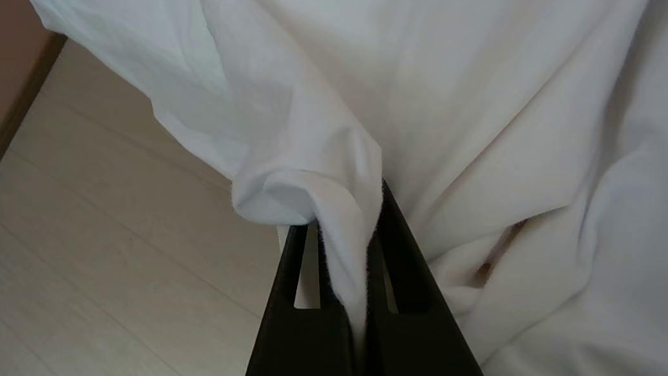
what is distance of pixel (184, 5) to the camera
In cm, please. 34.1
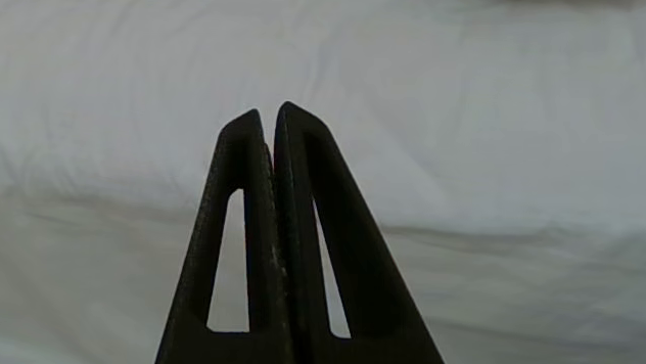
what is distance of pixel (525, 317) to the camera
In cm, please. 43.5
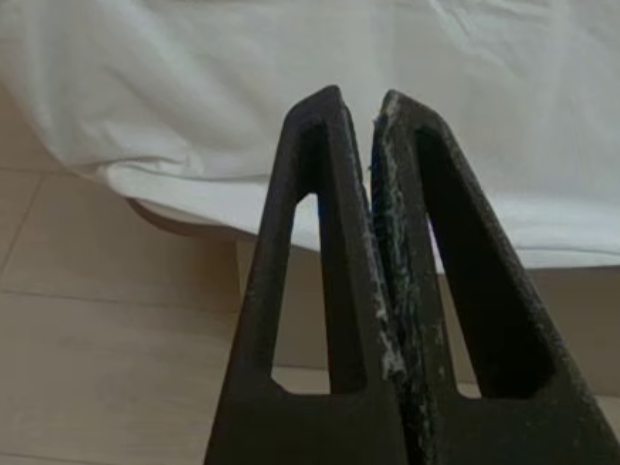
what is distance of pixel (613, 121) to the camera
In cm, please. 63.1
